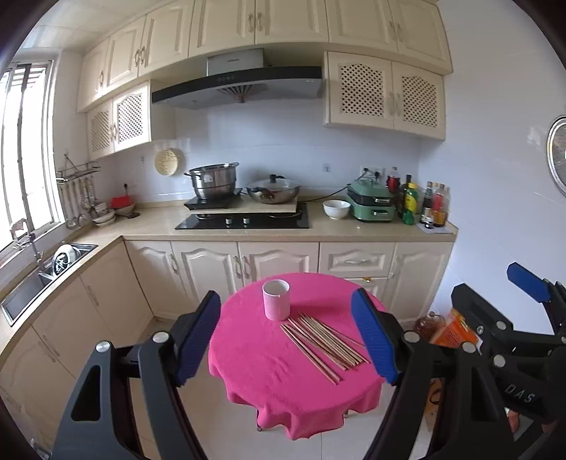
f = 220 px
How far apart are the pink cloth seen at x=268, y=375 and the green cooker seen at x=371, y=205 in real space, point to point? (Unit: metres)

About 0.94 m.

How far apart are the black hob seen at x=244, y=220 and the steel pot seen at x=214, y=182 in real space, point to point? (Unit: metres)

About 0.29 m.

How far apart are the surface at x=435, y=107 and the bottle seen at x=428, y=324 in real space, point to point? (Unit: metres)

About 1.31 m.

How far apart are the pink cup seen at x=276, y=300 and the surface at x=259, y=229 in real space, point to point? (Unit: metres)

About 0.54 m.

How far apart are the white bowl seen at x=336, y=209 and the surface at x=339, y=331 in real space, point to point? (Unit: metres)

About 0.70 m.

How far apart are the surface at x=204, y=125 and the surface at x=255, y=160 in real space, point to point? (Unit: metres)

About 0.48 m.

